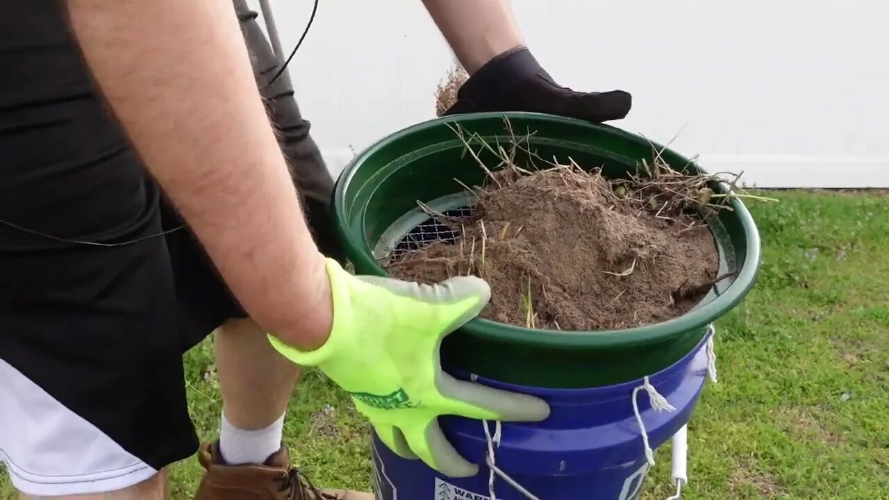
the soil clump depth value:
1048 mm.
farthest of the neon yellow glove @ (408, 364) and the brown leather shoe:
The brown leather shoe.
the black glove @ (533, 92) depth:
1209 mm.
viewer distance to the blue plastic bucket:
977 mm.
depth reading for pixel (146, 20):
770 mm.
